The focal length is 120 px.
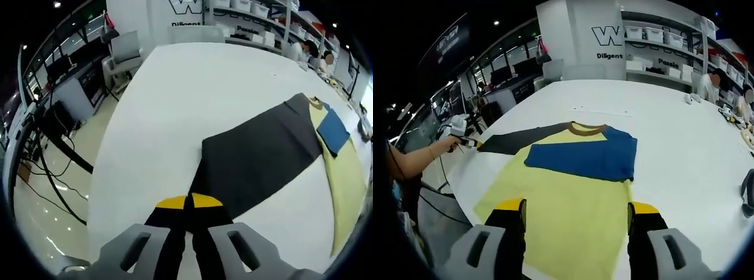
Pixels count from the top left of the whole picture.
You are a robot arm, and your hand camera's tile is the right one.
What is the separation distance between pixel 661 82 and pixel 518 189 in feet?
8.93

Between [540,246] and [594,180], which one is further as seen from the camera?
[594,180]

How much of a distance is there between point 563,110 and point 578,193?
16.07 inches

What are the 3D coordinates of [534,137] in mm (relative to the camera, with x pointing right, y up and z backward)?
(-144, 29, -422)

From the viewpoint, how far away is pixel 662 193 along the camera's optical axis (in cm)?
20.6

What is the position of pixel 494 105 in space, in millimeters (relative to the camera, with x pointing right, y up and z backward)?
(-1624, 824, -1995)

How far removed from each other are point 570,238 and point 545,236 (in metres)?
0.05

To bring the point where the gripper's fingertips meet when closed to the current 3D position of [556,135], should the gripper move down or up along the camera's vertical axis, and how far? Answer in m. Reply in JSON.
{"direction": "up", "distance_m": 0.090}

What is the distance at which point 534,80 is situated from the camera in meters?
2.10

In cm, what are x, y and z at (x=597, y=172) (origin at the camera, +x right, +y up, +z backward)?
(5.4, -6.1, -27.7)

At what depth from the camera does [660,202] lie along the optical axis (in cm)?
19.1

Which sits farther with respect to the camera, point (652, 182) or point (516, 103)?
point (516, 103)

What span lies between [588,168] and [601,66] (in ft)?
3.46

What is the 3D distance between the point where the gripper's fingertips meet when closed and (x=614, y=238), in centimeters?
13.1

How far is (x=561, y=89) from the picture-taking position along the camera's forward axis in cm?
83.4

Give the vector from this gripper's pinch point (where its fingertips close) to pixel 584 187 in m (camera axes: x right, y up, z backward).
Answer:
(0.011, -0.035, -0.128)

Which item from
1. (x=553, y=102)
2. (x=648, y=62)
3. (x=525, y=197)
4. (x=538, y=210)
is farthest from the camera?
(x=648, y=62)

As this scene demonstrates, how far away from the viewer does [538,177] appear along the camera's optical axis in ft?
0.96

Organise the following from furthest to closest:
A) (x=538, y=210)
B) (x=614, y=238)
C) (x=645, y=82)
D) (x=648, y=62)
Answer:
(x=645, y=82), (x=648, y=62), (x=538, y=210), (x=614, y=238)

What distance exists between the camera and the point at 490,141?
0.47 meters

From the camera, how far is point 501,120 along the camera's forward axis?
627mm

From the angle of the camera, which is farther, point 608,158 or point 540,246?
point 608,158

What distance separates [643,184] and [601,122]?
272mm

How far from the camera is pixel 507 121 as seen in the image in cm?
59.4

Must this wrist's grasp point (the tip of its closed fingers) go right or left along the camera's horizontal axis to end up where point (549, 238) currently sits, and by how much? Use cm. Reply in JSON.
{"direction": "left", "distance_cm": 5.9}

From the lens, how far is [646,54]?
157.6 cm

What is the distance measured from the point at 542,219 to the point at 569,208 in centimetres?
6.2
